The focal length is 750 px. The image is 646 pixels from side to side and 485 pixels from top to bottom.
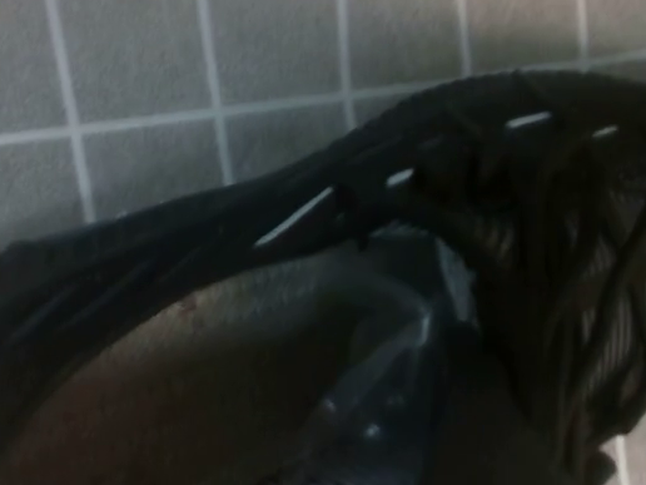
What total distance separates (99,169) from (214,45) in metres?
0.047

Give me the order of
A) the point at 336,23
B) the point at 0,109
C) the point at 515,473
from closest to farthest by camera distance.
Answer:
the point at 515,473, the point at 0,109, the point at 336,23

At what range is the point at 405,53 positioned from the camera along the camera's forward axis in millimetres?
228

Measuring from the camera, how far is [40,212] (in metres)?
0.199

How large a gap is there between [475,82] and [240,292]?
90 millimetres

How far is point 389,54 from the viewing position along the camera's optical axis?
227 millimetres

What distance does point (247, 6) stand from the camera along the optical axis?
21.3cm

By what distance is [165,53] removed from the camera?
0.207 m

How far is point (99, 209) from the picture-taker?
20.4 centimetres

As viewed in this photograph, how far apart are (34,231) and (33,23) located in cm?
5.5

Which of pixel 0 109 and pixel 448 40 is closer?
pixel 0 109

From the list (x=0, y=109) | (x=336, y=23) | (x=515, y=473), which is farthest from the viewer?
(x=336, y=23)

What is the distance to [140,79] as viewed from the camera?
0.206m

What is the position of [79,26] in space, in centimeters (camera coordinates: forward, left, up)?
(20.0, 6.5, 5.8)

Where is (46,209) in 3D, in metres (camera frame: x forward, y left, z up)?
(0.200, 0.074, 0.009)

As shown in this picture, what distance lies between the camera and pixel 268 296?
0.206 m

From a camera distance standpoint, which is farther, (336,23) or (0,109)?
(336,23)

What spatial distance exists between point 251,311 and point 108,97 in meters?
0.070

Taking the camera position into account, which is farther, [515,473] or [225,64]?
[225,64]

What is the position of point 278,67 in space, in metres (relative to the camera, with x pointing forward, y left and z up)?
(0.217, 0.013, 0.051)

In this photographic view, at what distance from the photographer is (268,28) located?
0.706ft
